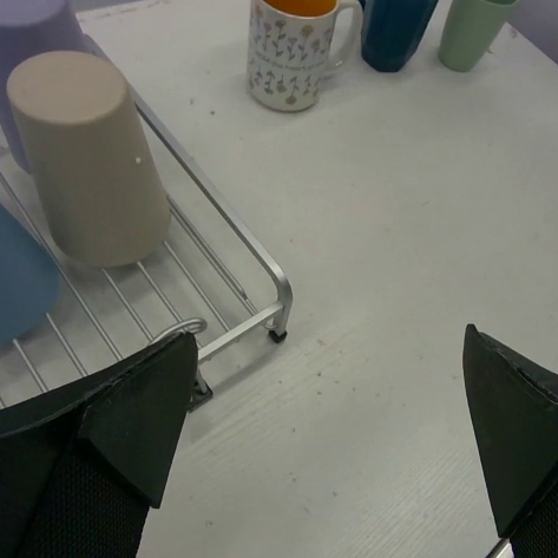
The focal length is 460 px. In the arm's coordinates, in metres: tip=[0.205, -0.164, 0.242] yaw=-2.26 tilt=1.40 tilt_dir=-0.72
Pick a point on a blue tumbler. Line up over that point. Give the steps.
Blue tumbler: pixel (10, 271)
Where the gripper would land: (270, 471)
Error right in the picture ≈ -0.169 m
Error up in the picture ≈ 0.089 m
Picture right, in the arm's axes = (cos(yaw), sin(yaw)) = (cos(-2.26), sin(-2.26)) = (-0.636, -0.772)
Picture up, in the arm's axes = (-sin(yaw), cos(yaw)) = (0.772, -0.636)
Move = error right × picture right + error up × picture up = -0.169 × (-0.636, -0.772) + 0.089 × (0.772, -0.636) = (0.176, 0.074) m
Target = tip + move = (0.205, -0.164) + (0.176, 0.074) = (0.381, -0.090) m
Distance to move = √(0.176² + 0.074²) = 0.191 m
Lined up to begin with (within 0.02 m)? 0.191 ≥ 0.02, so no
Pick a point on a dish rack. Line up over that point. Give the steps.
Dish rack: pixel (78, 336)
Where the gripper would land: (270, 471)
Error right in the picture ≈ -0.157 m
Error up in the picture ≈ 0.091 m
Picture right, in the arm's axes = (cos(yaw), sin(yaw)) = (cos(-2.26), sin(-2.26)) = (-0.636, -0.772)
Picture up, in the arm's axes = (-sin(yaw), cos(yaw)) = (0.772, -0.636)
Move = error right × picture right + error up × picture up = -0.157 × (-0.636, -0.772) + 0.091 × (0.772, -0.636) = (0.170, 0.063) m
Target = tip + move = (0.205, -0.164) + (0.170, 0.063) = (0.375, -0.101) m
Distance to move = √(0.170² + 0.063²) = 0.181 m
Lined up to begin with (within 0.02 m)? 0.181 ≥ 0.02, so no
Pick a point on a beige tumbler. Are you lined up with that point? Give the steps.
Beige tumbler: pixel (102, 195)
Where the gripper would land: (270, 471)
Error right in the picture ≈ -0.125 m
Error up in the picture ≈ 0.136 m
Picture right, in the arm's axes = (cos(yaw), sin(yaw)) = (cos(-2.26), sin(-2.26)) = (-0.636, -0.772)
Picture up, in the arm's axes = (-sin(yaw), cos(yaw)) = (0.772, -0.636)
Move = error right × picture right + error up × picture up = -0.125 × (-0.636, -0.772) + 0.136 × (0.772, -0.636) = (0.184, 0.010) m
Target = tip + move = (0.205, -0.164) + (0.184, 0.010) = (0.389, -0.154) m
Distance to move = √(0.184² + 0.010²) = 0.184 m
Lined up (within 0.02 m)? 0.184 ≥ 0.02, so no
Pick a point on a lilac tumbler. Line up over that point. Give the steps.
Lilac tumbler: pixel (10, 26)
Where the gripper would land: (270, 471)
Error right in the picture ≈ -0.182 m
Error up in the picture ≈ 0.207 m
Picture right, in the arm's axes = (cos(yaw), sin(yaw)) = (cos(-2.26), sin(-2.26)) = (-0.636, -0.772)
Picture up, in the arm's axes = (-sin(yaw), cos(yaw)) = (0.772, -0.636)
Move = error right × picture right + error up × picture up = -0.182 × (-0.636, -0.772) + 0.207 × (0.772, -0.636) = (0.276, 0.009) m
Target = tip + move = (0.205, -0.164) + (0.276, 0.009) = (0.481, -0.155) m
Distance to move = √(0.276² + 0.009²) = 0.276 m
Lined up to begin with (within 0.02 m)? 0.276 ≥ 0.02, so no
